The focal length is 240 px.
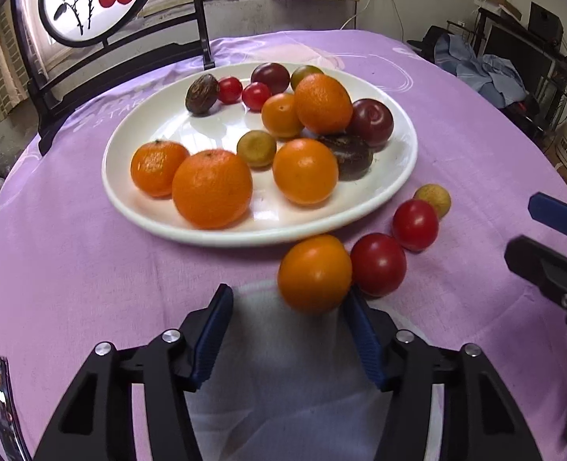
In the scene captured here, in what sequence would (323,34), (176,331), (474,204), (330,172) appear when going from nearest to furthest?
(176,331)
(330,172)
(474,204)
(323,34)

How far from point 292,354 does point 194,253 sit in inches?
3.11

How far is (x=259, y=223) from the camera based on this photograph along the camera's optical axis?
138 mm

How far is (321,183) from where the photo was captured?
0.126m

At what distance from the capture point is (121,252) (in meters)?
0.139

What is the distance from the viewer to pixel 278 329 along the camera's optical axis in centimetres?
11.4

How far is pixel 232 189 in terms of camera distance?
119 millimetres

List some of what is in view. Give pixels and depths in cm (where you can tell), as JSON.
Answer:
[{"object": "white plate", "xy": [394, 175], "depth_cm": 13.2}, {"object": "phone", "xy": [3, 404]}, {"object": "small yellowish fruit", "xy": [433, 199], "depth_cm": 13.2}]

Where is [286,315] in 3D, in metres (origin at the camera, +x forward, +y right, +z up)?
(0.118, 0.002, -0.043)

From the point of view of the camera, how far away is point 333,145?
14.6 cm

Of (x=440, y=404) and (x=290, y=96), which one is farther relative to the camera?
(x=290, y=96)

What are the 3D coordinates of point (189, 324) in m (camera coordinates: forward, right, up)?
(0.085, -0.037, -0.037)

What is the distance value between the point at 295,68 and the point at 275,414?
0.315m

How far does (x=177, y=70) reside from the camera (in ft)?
1.054

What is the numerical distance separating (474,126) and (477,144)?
0.046 metres

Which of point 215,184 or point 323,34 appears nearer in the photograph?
point 215,184

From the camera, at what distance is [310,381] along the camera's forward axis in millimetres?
99
